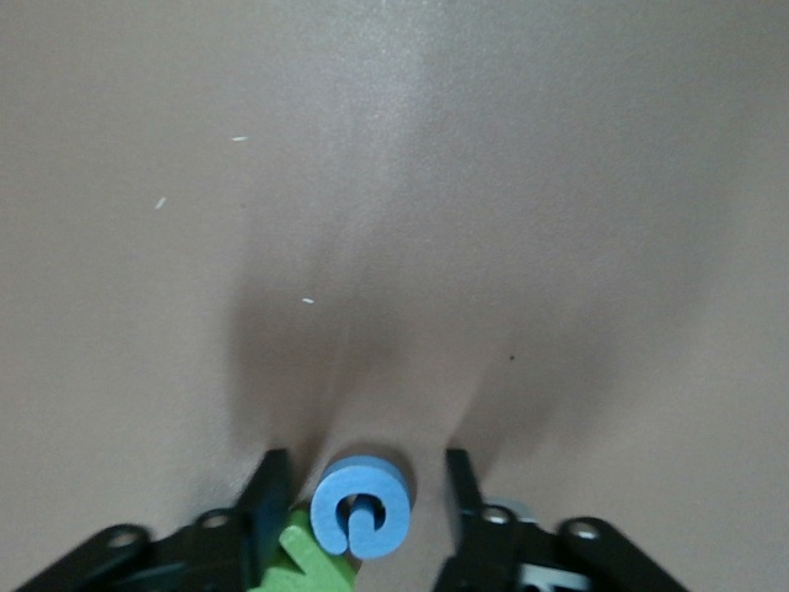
The round blue letter located at (363,506) has a width of 3 centimeters.
The green letter located at (302,561) lies at roughly 15 centimeters from the camera.
The distance between the lens and the round blue letter located at (363,506) is 15 centimeters.
